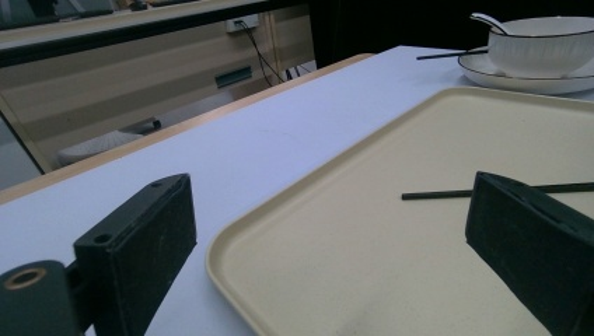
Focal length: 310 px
| farther object (point column 202, row 23 | point column 329, row 170) | point column 202, row 23 |
| distance camera to point column 233, row 291 | 183 millimeters |
| point column 362, row 216 depth estimate | 226 millimeters |
| range to point column 105, row 315 | 62 millimeters |
| nearer to lens (point column 475, row 296 / point column 551, row 168) | point column 475, row 296 |
| distance point column 105, row 315 to point column 202, row 23 | 1199 millimeters |
| d(point column 362, row 216, point column 475, row 296) | 86 millimeters |
| Euclidean distance point column 233, row 291 to point column 329, row 170 | 135 millimeters |
